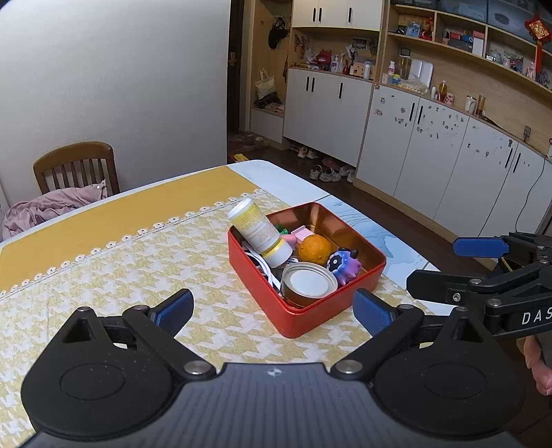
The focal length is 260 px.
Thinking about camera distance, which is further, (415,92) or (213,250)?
(415,92)

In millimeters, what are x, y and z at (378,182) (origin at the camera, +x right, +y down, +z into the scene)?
(900, -404, 2064)

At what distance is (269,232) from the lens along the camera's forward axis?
1.222ft

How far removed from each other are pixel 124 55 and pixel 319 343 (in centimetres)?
128.5

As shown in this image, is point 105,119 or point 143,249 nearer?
point 143,249

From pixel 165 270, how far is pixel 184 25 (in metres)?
1.198

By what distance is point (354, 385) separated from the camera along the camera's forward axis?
5.2cm

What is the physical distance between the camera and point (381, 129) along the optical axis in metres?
1.857

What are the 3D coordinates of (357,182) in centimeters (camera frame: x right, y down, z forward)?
(76.0, -42.3, 222.8)

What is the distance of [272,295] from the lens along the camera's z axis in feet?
0.997

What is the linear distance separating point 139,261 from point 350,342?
356 mm

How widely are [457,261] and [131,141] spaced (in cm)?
219.6

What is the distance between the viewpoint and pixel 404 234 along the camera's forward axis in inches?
68.77

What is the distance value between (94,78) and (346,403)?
1.294 metres

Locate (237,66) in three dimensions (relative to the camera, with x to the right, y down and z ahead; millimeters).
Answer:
(-442, -2010, 2712)

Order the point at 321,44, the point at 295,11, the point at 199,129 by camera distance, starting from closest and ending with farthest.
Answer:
1. the point at 199,129
2. the point at 295,11
3. the point at 321,44

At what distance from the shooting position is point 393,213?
76.88 inches

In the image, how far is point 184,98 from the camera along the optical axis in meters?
1.144

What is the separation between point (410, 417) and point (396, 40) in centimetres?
242.5

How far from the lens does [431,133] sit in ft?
5.051

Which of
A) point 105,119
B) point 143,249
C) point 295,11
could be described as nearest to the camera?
point 143,249

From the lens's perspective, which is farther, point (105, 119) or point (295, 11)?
point (295, 11)

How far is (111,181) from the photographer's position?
92.0 centimetres
